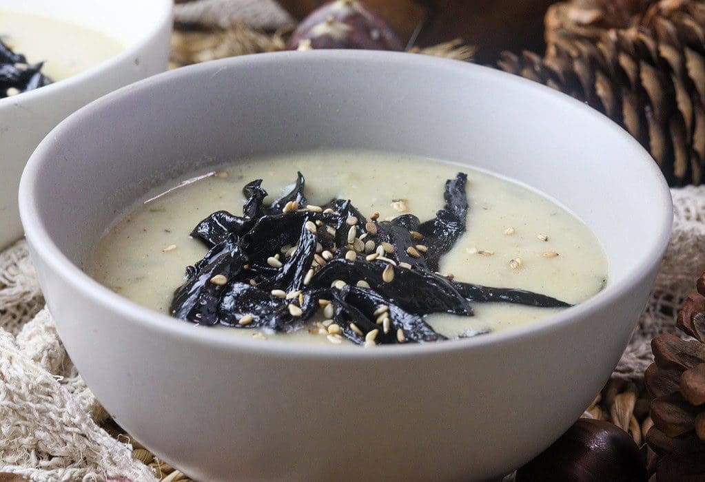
Let me know the depth of the creamy soup at 371,186. Use m. No need to be exact.
0.37

How far apart, point to point, are the creamy soup at 371,186 and point 360,315? Use m. No need to be exact.
0.07

Out of point 314,142 and point 360,315, which is closer in?
point 360,315

Estimate the camera's range to point 80,198. Use m. No need to be exact.
0.34

Less than 0.53 meters from the camera: is that where point 51,173 is? True or false?
true

